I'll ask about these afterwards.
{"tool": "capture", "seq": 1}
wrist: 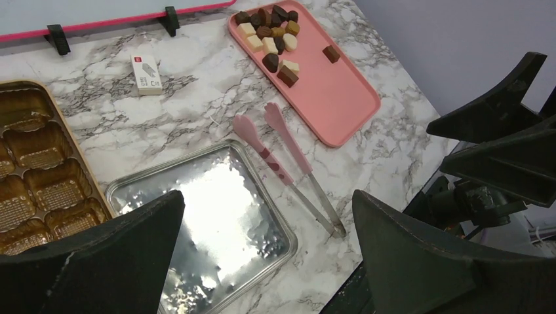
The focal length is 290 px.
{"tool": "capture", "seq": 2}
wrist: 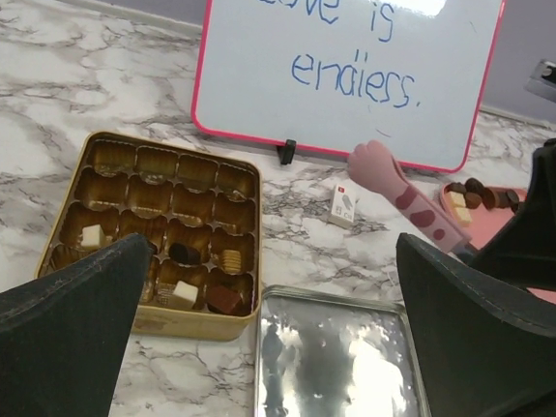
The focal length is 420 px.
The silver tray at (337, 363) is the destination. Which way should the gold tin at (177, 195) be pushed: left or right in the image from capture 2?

right

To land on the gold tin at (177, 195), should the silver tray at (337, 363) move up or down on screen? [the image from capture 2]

up

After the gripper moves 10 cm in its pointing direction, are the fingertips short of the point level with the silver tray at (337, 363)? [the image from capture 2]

no

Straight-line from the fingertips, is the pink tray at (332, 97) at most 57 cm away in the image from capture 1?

yes

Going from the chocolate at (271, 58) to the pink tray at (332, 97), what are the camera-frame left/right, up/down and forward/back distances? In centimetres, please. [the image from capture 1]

right 12.0, then down 5.7, then forward 5.8

